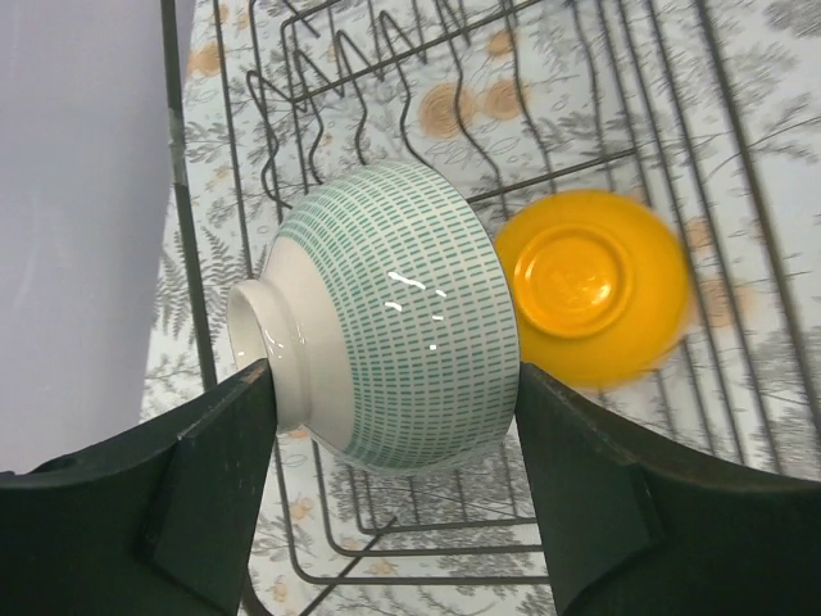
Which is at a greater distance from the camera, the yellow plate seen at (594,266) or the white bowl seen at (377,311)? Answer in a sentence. As for the yellow plate seen at (594,266) and the white bowl seen at (377,311), the farther away is the yellow plate.
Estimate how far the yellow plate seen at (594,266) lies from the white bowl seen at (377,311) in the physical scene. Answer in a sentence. The Euclidean distance from the white bowl seen at (377,311) to the yellow plate seen at (594,266) measures 13.2 centimetres.
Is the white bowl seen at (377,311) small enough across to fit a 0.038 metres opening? no
